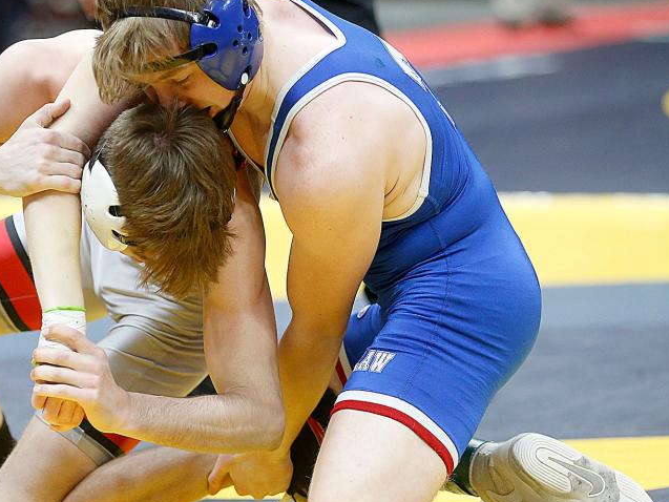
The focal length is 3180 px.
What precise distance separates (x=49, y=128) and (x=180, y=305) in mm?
664

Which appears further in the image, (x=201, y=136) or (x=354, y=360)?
(x=354, y=360)

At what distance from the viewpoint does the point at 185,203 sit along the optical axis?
525cm

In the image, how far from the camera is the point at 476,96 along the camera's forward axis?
18.9m

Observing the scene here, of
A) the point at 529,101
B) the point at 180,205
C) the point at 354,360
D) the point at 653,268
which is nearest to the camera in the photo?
the point at 180,205

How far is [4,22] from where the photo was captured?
2135cm

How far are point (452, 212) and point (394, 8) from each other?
82.9 ft

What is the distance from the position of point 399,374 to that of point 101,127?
72 cm

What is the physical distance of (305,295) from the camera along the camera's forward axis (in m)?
5.56

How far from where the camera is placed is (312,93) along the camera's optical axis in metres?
5.42

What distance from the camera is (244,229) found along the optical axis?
5631 mm

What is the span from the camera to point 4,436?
702 cm

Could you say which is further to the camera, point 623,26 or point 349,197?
point 623,26

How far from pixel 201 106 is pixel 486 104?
12.9 meters

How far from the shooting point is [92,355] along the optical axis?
5.32 m

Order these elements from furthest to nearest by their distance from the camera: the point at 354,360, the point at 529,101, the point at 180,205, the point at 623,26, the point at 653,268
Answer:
the point at 623,26 > the point at 529,101 > the point at 653,268 > the point at 354,360 > the point at 180,205

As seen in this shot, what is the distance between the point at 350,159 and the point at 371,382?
0.50 metres

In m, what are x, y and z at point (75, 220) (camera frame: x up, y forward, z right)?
(0.06, 5.66, -0.46)

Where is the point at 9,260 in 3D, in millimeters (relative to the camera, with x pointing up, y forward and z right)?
(-20, 6505, -665)

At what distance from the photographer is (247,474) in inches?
232

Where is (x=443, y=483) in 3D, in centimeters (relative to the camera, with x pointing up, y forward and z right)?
(-42, 571, 20)

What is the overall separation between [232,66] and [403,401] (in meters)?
0.68

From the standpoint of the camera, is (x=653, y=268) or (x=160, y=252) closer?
(x=160, y=252)
